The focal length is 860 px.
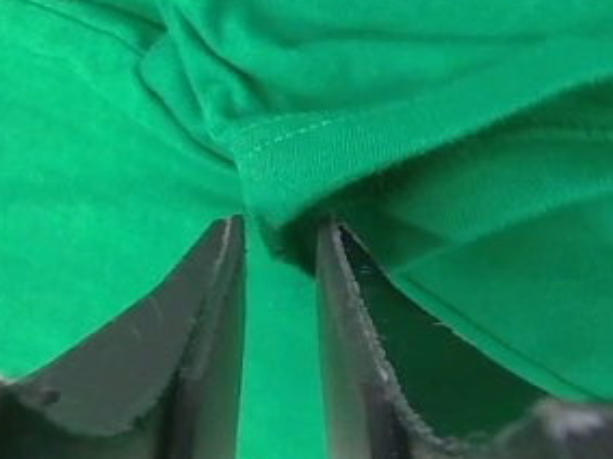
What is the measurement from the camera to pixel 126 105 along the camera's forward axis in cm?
17.7

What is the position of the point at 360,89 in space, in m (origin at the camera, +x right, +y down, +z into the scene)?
(0.010, -0.027, 0.161)

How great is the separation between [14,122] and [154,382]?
13.9 cm

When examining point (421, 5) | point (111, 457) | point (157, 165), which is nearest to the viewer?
point (111, 457)

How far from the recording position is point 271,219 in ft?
0.52

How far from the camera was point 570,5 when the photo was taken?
153mm

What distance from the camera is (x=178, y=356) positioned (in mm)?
88

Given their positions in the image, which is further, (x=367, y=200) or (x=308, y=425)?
(x=308, y=425)

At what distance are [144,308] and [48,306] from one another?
11.9 cm

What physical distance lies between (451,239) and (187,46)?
0.208 ft

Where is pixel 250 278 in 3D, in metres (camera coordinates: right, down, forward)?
(-0.013, 0.011, 0.192)

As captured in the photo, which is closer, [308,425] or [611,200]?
[611,200]

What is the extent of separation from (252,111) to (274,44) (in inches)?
0.54

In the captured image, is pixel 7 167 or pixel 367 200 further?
pixel 7 167

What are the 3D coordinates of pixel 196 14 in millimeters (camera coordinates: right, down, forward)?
(-22, -42, 162)

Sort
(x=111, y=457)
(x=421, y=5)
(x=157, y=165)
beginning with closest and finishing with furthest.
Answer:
(x=111, y=457), (x=421, y=5), (x=157, y=165)

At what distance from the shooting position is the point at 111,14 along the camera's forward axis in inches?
7.04

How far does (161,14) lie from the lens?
0.18m

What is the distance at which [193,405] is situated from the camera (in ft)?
0.24

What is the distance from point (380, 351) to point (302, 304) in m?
0.10

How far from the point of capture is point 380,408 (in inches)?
2.82

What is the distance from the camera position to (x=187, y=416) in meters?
0.07

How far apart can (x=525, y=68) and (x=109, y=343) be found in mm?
89
